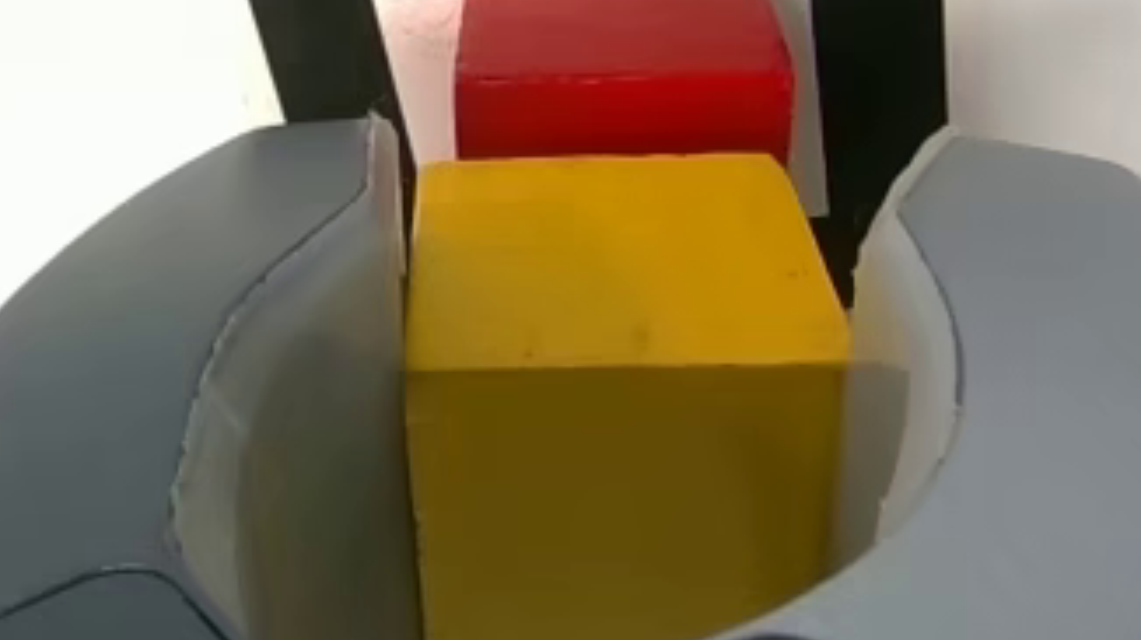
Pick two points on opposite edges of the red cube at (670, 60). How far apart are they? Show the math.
True size ≈ 4.0 cm
Endpoints: (456, 56), (796, 63)
Size in pixels = √((796 - 456)² + (63 - 56)²) = 340 px
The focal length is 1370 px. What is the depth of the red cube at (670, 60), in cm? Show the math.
Distance from the camera = focal length · true size / size in pixels = 1370 · 4.0 / 340 = 16.1 cm
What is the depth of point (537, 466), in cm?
12.2
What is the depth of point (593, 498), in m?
0.123
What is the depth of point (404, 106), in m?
0.209
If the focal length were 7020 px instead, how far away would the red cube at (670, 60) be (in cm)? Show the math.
Distance from the camera = focal length · true size / size in pixels = 7020 · 4.0 / 340 = 82.6 cm
